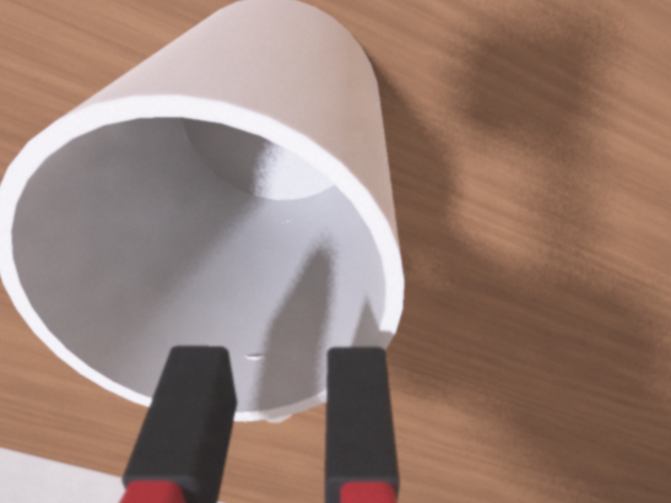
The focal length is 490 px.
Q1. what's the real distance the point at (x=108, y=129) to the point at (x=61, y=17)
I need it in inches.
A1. 3.1 in

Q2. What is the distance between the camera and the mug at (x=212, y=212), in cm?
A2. 16.8 cm

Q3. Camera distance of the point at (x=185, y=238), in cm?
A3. 15.0 cm

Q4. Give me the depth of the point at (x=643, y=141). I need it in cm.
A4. 17.6 cm

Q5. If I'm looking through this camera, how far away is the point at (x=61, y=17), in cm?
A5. 15.9 cm

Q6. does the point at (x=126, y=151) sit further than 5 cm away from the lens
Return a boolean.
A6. true

